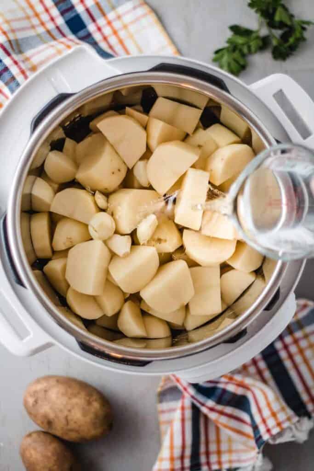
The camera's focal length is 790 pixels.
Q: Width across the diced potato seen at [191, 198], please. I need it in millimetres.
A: 25 mm.
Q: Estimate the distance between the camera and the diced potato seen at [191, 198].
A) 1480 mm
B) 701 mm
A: B
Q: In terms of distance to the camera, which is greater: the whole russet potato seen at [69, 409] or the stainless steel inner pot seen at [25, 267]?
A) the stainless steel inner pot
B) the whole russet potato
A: B
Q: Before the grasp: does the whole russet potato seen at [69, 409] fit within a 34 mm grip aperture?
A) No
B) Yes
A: A
